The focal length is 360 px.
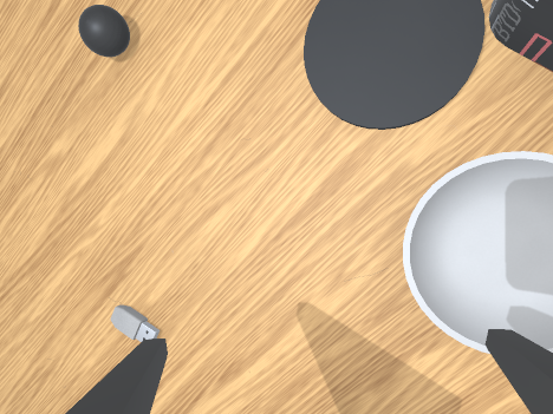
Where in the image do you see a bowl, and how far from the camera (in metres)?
(524,251), 0.164 metres

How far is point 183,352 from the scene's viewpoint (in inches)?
8.88

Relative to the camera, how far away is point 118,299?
242mm

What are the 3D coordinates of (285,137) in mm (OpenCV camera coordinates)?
(5, -39, 205)

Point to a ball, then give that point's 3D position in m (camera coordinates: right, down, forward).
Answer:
[104,31], at (-0.101, -0.102, 0.216)

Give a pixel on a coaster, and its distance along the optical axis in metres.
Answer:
(394,39), 0.183 metres

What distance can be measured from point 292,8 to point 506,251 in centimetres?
16.8

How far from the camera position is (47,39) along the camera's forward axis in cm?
26.2

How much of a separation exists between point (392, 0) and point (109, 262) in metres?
0.230

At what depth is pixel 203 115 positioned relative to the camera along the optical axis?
22.2 centimetres

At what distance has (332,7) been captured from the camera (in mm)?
193

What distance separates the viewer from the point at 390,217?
0.613 ft

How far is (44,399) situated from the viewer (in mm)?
263

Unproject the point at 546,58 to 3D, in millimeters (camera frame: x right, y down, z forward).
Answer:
(118, -64, 160)

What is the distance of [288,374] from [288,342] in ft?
0.061

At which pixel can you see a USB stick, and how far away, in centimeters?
(132,323), 22.8 centimeters

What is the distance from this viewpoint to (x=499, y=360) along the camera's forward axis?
0.344ft
